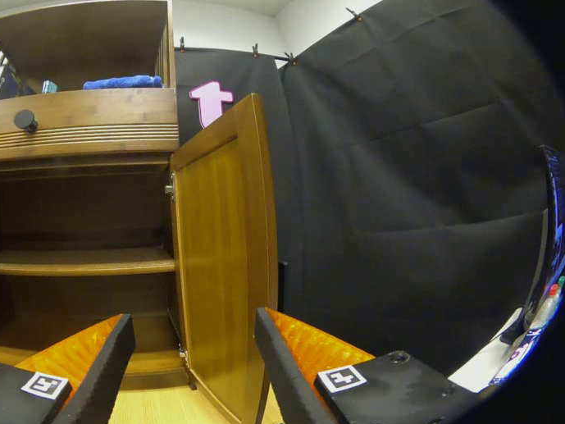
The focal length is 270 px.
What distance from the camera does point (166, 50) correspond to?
48.5 cm

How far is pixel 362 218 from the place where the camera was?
1057 mm

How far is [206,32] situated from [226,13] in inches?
19.12

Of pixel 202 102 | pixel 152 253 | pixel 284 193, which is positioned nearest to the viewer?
pixel 152 253

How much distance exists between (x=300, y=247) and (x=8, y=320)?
1.231 m

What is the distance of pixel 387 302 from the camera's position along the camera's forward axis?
0.932 meters

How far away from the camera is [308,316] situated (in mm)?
1194

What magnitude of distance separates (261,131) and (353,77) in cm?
107.6

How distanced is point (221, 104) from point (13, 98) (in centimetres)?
90.4

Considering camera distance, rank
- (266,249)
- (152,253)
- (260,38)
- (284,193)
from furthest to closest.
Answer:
(260,38)
(284,193)
(152,253)
(266,249)

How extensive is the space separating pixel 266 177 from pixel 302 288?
3.568 feet

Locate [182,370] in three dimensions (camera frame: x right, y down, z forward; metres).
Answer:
(-0.198, 0.443, 0.496)

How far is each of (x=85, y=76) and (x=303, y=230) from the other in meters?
1.159

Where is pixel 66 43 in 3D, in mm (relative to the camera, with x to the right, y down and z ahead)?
(-589, -609, 431)

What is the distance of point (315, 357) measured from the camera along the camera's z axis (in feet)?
0.330

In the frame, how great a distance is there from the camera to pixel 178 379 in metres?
0.515

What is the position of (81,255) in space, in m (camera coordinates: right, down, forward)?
(-0.468, 0.129, 0.481)

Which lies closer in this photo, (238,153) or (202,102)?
(238,153)

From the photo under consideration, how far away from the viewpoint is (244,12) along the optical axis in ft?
6.190

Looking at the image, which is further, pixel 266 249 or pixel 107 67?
pixel 107 67

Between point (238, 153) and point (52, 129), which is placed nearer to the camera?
point (238, 153)

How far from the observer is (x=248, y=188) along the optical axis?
0.240 m

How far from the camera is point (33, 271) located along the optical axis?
0.980 ft
